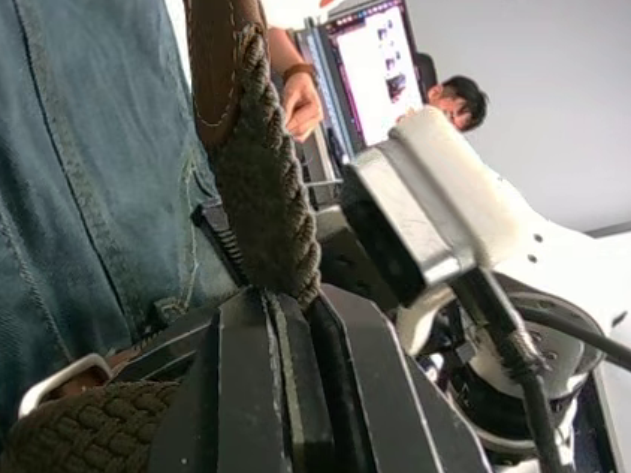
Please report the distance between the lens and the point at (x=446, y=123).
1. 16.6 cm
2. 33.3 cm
1
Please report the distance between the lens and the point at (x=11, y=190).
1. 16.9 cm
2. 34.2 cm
1
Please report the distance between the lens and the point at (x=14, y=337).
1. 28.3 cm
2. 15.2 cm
2
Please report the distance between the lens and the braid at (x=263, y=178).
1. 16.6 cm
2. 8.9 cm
2
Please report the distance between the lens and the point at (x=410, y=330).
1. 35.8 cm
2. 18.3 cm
2
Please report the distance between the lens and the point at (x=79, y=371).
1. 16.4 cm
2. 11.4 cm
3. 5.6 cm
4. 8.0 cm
1
